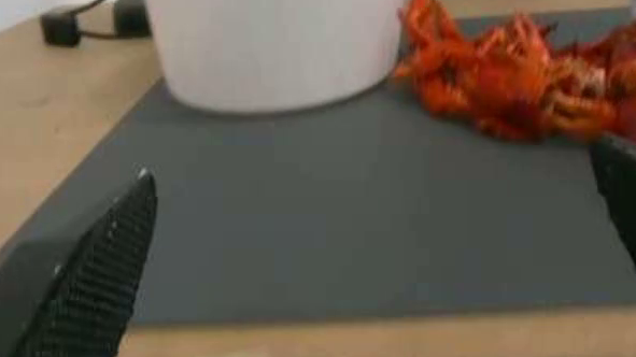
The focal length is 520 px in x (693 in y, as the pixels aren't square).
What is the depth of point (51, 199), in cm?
28.2
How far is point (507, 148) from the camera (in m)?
0.28
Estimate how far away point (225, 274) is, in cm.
21.3
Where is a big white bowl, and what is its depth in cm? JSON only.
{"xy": [273, 8], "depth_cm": 32.0}
